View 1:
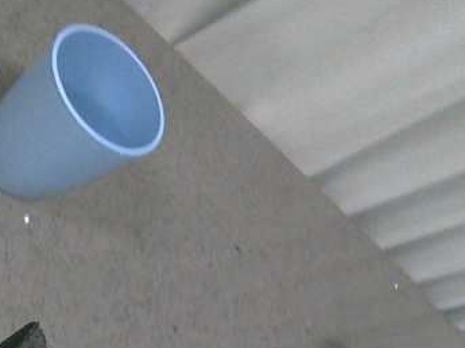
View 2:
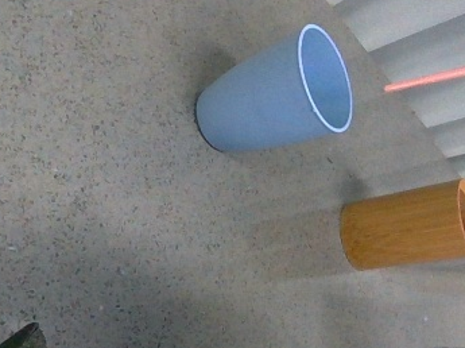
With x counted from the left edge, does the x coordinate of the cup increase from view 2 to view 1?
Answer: No
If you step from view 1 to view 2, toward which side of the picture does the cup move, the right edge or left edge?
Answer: Right edge
